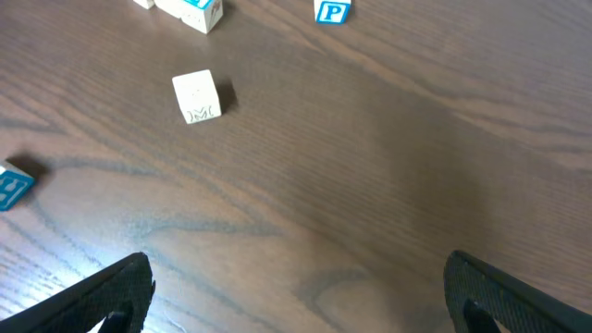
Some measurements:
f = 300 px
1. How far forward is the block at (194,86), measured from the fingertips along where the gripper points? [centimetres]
17 cm
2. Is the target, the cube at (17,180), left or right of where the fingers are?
left
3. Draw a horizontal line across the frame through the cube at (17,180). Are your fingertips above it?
no
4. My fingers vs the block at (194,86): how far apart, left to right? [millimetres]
80 mm left
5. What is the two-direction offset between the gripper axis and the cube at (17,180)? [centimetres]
20 cm left, 3 cm down
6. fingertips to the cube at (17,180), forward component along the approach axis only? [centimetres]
12 cm
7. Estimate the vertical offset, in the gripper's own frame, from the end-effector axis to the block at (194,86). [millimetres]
29 mm up
